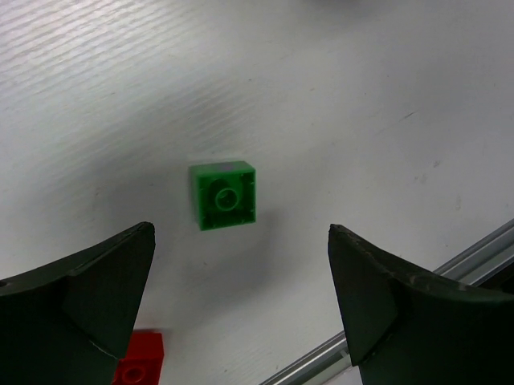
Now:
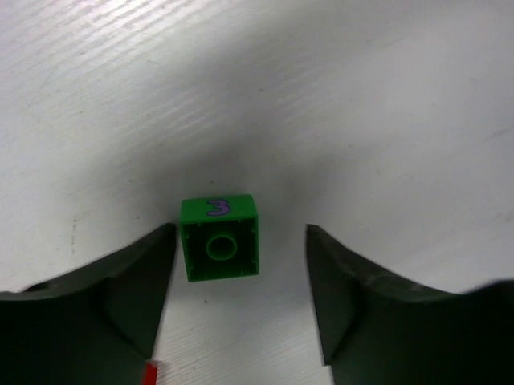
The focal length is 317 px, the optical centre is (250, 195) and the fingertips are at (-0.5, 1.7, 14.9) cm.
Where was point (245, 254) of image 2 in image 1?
[244, 205]
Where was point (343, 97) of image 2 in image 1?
[304, 86]
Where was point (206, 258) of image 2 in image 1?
[215, 209]
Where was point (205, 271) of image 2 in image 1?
[213, 221]
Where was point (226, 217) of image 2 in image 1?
[231, 172]
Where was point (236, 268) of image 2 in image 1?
[237, 217]
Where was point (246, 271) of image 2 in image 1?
[245, 219]
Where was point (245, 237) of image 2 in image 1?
[244, 191]
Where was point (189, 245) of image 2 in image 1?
[203, 197]
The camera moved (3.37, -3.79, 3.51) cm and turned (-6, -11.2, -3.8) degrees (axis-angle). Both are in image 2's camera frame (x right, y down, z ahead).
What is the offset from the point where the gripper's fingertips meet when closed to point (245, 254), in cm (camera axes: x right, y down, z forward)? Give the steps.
In image 1: (244, 205)
Lens distortion: small
Corrected for the turn = (244, 205) rotated by (6, 11.2, 3.8) degrees = (307, 173)
Parallax in y = 173 - 254 = -81 px
Pixels from centre = 173 - 195 = -22 px
Depth = (focal length * move down - pixels from centre * move ahead) / parallax = (317 * (-3.79) - (-22) * 3.51) / (-81) = (-1201.43 - (-77.22)) / (-81) = -1124.21 / (-81) = 13.9 cm
Right of the camera = (x - centre x) * depth / focal length = (245 - 250) * 13.9 / 317 = -0.2 cm
Down from the camera = (y - centre y) * depth / focal length = (254 - 195) * 13.9 / 317 = 2.6 cm
Offset = (right, down, depth) - fingertips = (-0.2, 2.6, 13.9) - (-0.5, 1.7, 14.9) = (0.3, 0.9, -1.0) cm
Between the fingers? yes
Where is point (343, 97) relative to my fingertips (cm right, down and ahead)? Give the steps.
In image 1: (304, 86)
Lens distortion: small
Corrected for the turn = (304, 86) rotated by (6, 11.2, 3.8) degrees = (384, 46)
Parallax in y = 46 - 97 = -51 px
Pixels from centre = 46 - 195 = -149 px
Depth = (focal length * move down - pixels from centre * move ahead) / parallax = (317 * (-3.79) - (-149) * 3.51) / (-51) = (-1201.43 - (-522.99)) / (-51) = -678.44 / (-51) = 13.3 cm
Right of the camera = (x - centre x) * depth / focal length = (343 - 250) * 13.3 / 317 = 3.9 cm
Down from the camera = (y - centre y) * depth / focal length = (97 - 195) * 13.3 / 317 = -4.1 cm
Offset = (right, down, depth) - fingertips = (3.9, -4.1, 13.3) - (-0.5, 1.7, 14.9) = (4.4, -5.8, -1.6) cm
Between the fingers? no
